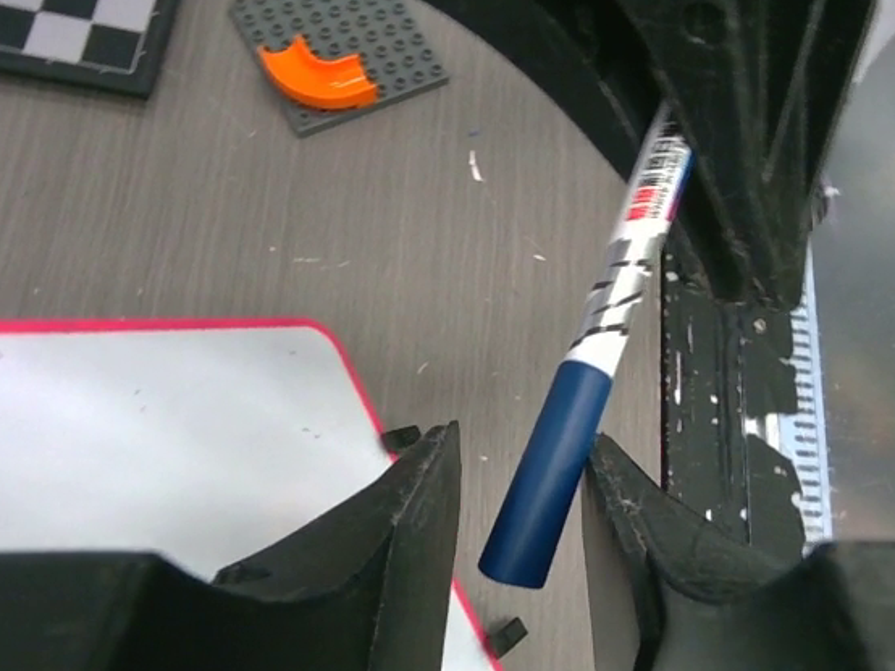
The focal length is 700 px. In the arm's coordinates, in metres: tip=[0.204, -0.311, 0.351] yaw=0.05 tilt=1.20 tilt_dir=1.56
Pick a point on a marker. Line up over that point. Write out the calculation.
Marker: at (600, 346)
Spot straight below the gripper: (516, 441)
Offset right in the picture ≈ 0.013 m
Offset up in the picture ≈ 0.014 m
Picture right, in the arm's axes = (cos(yaw), sin(yaw)) = (cos(0.05), sin(0.05)) = (0.999, 0.050)
Picture up, in the arm's axes = (-sin(yaw), cos(yaw)) = (-0.050, 0.999)
Move = offset right · picture right + offset up · picture up = 0.013 · (0.999, 0.050) + 0.014 · (-0.050, 0.999) = (0.012, 0.015) m
Target = tip + move = (0.204, -0.311) + (0.012, 0.015) = (0.216, -0.296) m
Distance to move = √(0.012² + 0.015²) = 0.019 m
Lined up before the move (within 0.02 m)? 0.019 < 0.02, so yes
